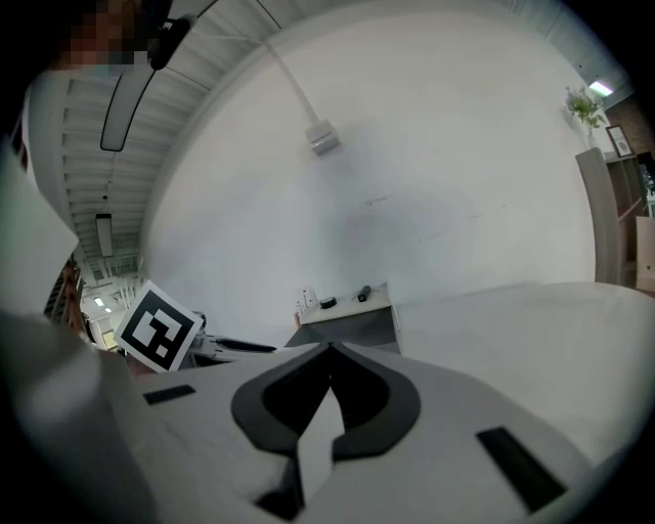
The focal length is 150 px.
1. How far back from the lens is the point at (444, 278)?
About 37.3 centimeters
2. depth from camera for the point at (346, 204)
About 43.7 centimeters
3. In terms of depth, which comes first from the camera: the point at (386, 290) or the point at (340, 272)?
The point at (386, 290)
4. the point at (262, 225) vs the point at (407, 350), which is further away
The point at (262, 225)
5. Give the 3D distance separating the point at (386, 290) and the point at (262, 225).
About 48.8 centimeters
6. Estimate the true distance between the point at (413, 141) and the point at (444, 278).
About 39.7 centimeters
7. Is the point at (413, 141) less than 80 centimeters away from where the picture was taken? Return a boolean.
True
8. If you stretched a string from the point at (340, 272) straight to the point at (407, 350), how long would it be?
About 29.1 centimeters
